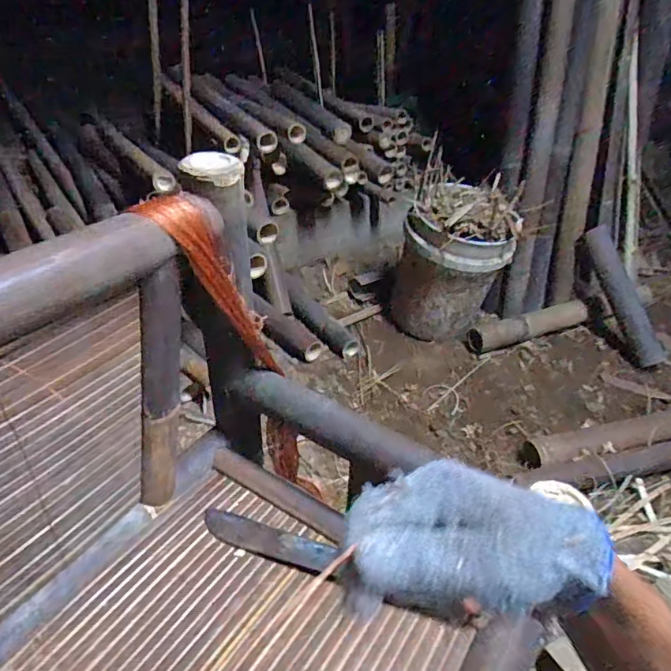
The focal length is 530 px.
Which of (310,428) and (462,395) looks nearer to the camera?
(310,428)

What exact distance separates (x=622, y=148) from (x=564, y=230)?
0.348m

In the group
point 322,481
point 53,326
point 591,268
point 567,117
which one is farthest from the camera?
point 591,268

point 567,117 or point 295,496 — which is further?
point 567,117

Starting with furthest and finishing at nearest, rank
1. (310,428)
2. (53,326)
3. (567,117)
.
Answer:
1. (567,117)
2. (310,428)
3. (53,326)

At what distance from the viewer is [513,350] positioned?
4.951ft

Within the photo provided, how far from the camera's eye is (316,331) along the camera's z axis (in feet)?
4.999

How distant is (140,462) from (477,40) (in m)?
1.466

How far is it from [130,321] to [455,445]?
0.895 metres

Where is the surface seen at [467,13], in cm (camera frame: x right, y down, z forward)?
(38.1, -92.7, 151.9)

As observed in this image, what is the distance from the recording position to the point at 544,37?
49.99 inches

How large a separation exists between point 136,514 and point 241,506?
0.131m

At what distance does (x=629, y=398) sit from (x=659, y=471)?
0.238 m

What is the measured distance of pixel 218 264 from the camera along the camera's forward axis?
1.882ft

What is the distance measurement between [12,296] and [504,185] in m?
1.253

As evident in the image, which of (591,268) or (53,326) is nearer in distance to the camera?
(53,326)

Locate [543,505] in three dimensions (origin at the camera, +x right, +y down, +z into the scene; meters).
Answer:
(0.106, 0.087, 0.270)

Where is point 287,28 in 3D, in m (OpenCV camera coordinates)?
(-0.177, -1.138, 1.950)

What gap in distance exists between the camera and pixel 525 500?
0.269 meters

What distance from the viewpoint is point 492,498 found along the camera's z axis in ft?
0.861

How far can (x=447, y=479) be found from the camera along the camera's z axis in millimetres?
270

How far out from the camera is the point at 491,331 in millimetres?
1585

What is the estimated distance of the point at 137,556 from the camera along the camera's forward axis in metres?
0.637
